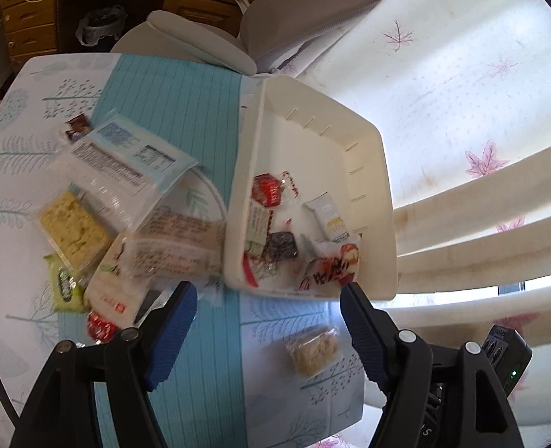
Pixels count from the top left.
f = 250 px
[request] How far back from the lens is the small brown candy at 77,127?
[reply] By my estimate, the small brown candy at 77,127 is 22.7 centimetres from the camera.
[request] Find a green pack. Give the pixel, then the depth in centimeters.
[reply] 65,288, 18.6 centimetres
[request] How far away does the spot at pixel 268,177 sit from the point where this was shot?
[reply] Seen from the camera, the spot at pixel 268,177 lies at a depth of 33.0 centimetres.
